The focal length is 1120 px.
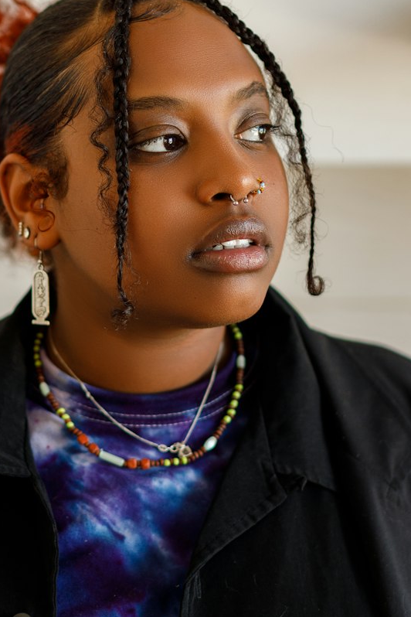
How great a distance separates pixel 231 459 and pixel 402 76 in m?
0.51

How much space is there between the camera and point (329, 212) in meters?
1.55

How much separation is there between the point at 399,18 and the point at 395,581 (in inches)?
24.7

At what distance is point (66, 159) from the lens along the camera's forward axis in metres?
0.90

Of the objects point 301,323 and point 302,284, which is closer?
point 301,323

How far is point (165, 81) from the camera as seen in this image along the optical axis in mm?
854

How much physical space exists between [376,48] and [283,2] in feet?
0.36

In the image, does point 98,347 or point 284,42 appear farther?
point 284,42

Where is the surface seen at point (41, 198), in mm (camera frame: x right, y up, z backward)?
(-137, 92, -938)

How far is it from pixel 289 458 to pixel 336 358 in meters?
0.14

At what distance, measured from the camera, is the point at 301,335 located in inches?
40.0

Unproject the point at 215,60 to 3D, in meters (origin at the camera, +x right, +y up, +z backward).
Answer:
(0.01, 0.19, -0.87)

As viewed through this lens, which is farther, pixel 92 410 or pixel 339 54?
pixel 339 54

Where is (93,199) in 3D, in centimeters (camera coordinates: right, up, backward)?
(-9, 8, -87)

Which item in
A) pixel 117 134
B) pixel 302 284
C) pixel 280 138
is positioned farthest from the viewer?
pixel 302 284

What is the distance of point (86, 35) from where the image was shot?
908 mm

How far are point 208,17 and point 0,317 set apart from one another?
2.50ft

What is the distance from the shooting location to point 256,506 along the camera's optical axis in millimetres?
887

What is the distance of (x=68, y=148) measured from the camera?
2.93 ft

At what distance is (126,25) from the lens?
0.88m

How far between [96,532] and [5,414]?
128 mm

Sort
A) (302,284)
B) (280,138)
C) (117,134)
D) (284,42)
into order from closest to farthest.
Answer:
(117,134), (280,138), (284,42), (302,284)

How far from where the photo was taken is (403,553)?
0.90 metres
